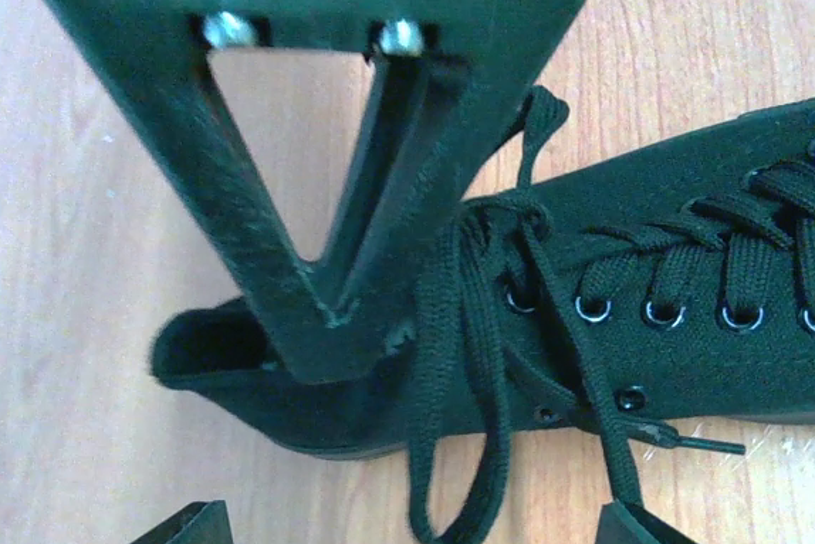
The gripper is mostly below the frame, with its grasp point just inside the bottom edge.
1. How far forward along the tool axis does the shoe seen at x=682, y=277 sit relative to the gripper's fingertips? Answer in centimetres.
Roughly 5.0 centimetres ahead of the tips.
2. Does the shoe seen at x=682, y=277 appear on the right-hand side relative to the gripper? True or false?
true
